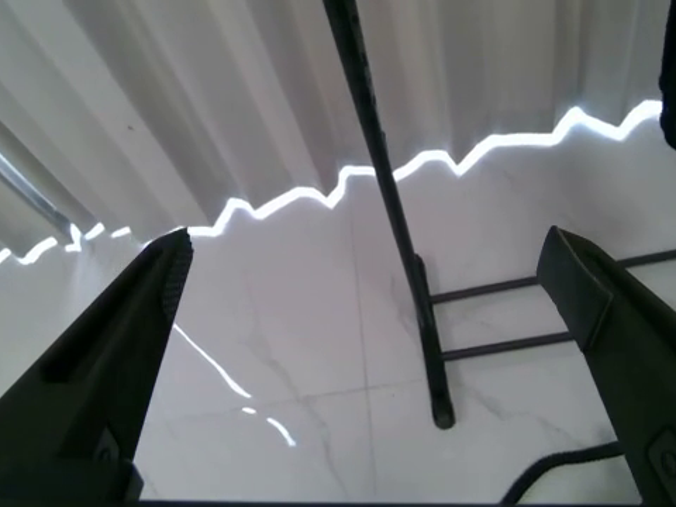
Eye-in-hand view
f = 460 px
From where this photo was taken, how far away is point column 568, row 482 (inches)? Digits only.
29.6

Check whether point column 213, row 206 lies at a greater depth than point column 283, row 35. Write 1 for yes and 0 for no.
1

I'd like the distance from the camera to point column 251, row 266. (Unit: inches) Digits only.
48.7

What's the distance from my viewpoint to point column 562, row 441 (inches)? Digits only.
31.2

